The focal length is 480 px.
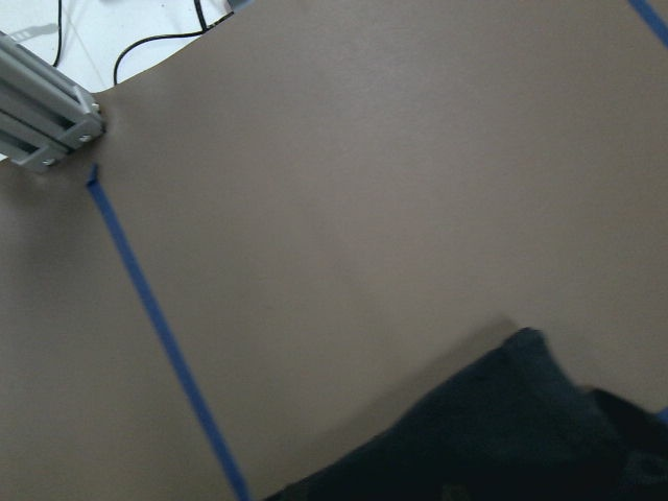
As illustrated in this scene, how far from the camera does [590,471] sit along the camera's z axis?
0.909 feet

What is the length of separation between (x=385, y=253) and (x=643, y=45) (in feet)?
0.741

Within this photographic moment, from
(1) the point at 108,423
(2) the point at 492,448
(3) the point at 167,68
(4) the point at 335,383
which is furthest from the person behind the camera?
(3) the point at 167,68

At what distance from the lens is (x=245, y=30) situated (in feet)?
1.225

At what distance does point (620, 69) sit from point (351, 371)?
273 mm

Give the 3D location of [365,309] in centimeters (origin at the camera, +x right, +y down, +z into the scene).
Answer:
(2.0, 4.1, 32.3)

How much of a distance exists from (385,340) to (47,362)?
0.812 ft

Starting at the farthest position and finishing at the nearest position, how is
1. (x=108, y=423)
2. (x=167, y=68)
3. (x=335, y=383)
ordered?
(x=167, y=68), (x=108, y=423), (x=335, y=383)

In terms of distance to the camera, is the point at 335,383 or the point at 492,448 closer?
the point at 492,448

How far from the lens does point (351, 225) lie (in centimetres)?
33.4

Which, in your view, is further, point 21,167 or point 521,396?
point 21,167

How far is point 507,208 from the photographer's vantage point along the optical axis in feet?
1.056

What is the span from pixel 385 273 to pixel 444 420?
0.323ft

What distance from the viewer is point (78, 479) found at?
0.335 metres

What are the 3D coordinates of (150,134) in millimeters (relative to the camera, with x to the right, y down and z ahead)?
(-142, -88, 370)

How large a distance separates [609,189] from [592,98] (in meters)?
0.064

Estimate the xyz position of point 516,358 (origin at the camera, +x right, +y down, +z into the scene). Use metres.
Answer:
(0.110, 0.067, 0.293)

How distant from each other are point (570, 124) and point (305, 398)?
0.256m

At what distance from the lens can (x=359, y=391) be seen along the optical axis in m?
0.314

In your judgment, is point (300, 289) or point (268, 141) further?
point (268, 141)

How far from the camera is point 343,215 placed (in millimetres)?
336

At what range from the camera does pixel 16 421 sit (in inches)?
13.73

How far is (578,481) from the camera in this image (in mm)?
278
